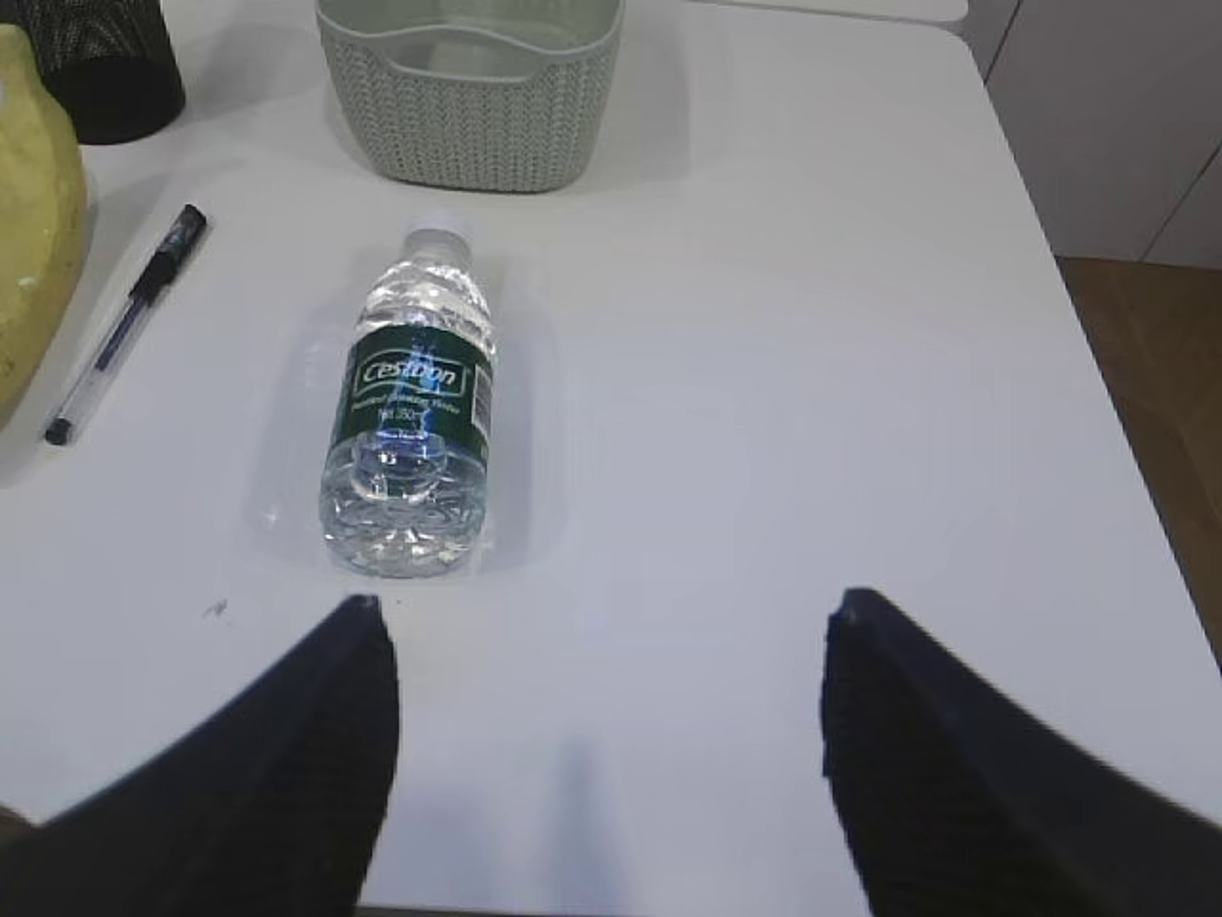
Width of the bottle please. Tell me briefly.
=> A grasp on the bottle requires a jaw opening of about 0.057 metres.
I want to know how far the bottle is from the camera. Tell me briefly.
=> The z-distance from the camera to the bottle is 0.339 metres.
